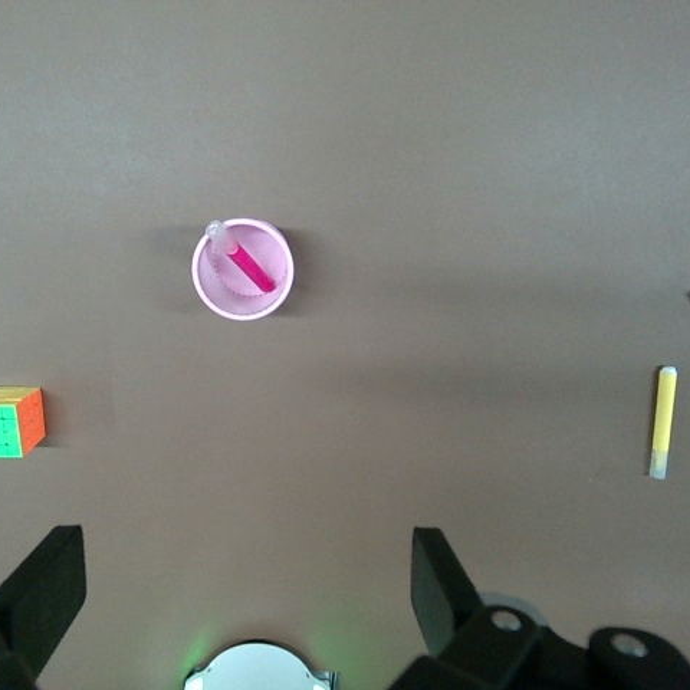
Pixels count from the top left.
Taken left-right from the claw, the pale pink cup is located 2.9 cm left.
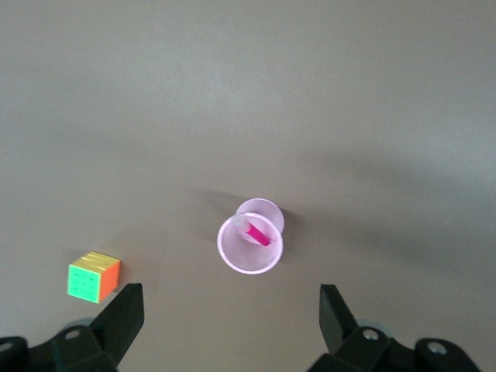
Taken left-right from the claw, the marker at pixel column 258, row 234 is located 2.2 cm right.
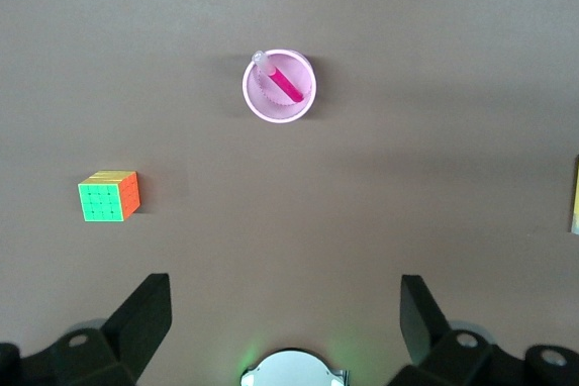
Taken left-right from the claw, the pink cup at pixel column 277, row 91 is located 3.8 cm left.
